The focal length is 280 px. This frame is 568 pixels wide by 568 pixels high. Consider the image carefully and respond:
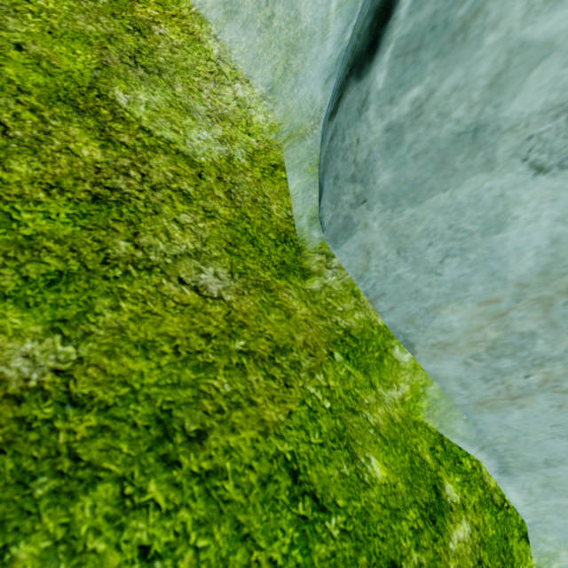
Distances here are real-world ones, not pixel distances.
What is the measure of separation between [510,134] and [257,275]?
1.82 ft

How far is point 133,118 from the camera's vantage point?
0.70 meters

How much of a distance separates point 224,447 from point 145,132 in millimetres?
728

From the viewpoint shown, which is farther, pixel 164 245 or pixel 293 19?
pixel 293 19

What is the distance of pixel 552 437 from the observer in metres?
0.62

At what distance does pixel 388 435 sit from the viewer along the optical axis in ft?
2.12

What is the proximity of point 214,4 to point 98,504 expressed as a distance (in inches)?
51.1

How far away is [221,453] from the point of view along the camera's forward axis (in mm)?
479

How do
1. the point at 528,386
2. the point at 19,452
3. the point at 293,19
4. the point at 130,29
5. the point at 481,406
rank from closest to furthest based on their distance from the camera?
the point at 19,452, the point at 528,386, the point at 481,406, the point at 130,29, the point at 293,19

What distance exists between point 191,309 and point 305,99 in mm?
759

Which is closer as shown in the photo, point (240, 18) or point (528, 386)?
point (528, 386)

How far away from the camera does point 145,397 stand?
48 centimetres

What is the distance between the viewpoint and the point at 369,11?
0.58 metres

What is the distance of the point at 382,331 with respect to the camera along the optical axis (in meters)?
0.73

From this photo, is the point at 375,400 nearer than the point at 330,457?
No

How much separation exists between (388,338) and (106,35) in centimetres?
108

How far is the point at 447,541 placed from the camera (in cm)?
59

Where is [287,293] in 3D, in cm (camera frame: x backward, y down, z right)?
(-71, 2, 1)

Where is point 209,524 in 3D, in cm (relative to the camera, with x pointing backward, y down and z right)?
(-43, 37, -11)

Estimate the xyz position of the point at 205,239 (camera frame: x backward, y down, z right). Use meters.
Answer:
(-0.66, -0.10, -0.18)

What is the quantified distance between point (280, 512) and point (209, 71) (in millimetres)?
1154

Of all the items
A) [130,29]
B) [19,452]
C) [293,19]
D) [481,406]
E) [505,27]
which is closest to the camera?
[19,452]

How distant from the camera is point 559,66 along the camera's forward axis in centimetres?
45
